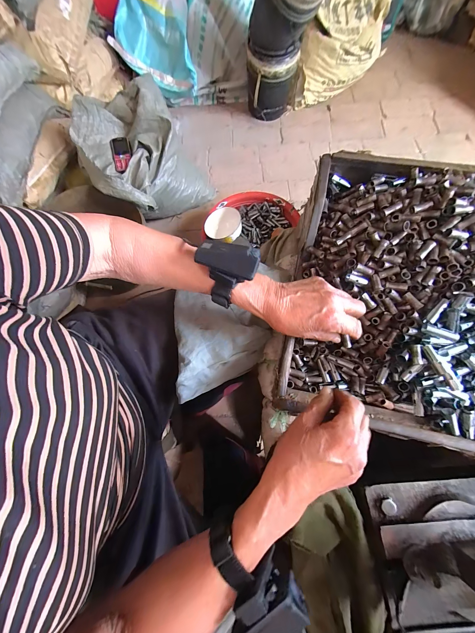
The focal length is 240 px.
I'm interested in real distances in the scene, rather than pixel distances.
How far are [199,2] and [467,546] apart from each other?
1803mm

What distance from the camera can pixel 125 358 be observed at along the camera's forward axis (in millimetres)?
390

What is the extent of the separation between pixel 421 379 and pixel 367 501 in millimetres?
186

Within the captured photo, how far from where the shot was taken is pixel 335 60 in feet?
3.427

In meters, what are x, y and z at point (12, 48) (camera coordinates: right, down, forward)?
(-0.633, -0.754, 0.665)

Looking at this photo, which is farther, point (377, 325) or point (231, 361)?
point (231, 361)

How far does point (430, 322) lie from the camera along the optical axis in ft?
0.978

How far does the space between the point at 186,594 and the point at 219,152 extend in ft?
4.497

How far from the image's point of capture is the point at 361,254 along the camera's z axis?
33.3cm

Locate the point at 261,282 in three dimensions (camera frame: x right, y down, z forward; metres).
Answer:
(0.030, -0.043, 0.300)

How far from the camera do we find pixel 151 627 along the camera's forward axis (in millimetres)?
210

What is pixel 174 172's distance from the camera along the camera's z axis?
803 millimetres

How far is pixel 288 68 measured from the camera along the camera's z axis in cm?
99.8

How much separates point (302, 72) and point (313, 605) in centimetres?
167.2

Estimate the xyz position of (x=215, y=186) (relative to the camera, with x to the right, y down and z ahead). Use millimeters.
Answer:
(-98, -586, 1068)

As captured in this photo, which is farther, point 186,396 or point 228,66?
point 228,66

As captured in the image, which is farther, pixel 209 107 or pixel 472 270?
pixel 209 107

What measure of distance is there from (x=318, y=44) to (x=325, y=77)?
11.8cm

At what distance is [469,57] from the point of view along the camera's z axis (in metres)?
1.235

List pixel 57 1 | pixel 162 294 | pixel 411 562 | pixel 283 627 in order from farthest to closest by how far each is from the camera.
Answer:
1. pixel 57 1
2. pixel 162 294
3. pixel 411 562
4. pixel 283 627

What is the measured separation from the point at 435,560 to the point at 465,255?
379 millimetres

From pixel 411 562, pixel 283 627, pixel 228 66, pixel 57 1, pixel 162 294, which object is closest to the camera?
pixel 283 627

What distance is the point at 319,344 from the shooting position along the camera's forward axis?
14.61 inches
